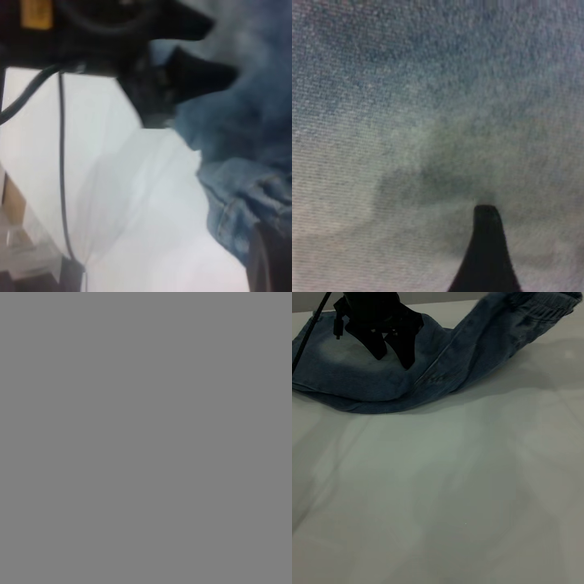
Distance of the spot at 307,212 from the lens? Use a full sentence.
From the lens, the spot at 307,212 is about 4.7 inches away.
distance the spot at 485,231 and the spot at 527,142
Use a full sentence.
In the real scene, the spot at 485,231 and the spot at 527,142 are separated by 1.4 inches, point to point.
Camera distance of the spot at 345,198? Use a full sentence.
Looking through the camera, the spot at 345,198 is about 4.7 inches away.
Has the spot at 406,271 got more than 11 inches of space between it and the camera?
nope
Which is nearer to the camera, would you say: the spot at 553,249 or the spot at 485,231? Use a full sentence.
Out of the spot at 553,249 and the spot at 485,231, closest to the camera is the spot at 485,231.
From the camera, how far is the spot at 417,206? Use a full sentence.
Looking through the camera, the spot at 417,206 is about 4.9 inches away.
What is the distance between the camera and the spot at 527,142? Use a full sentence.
Measured from the camera, the spot at 527,142 is 4.8 inches away.
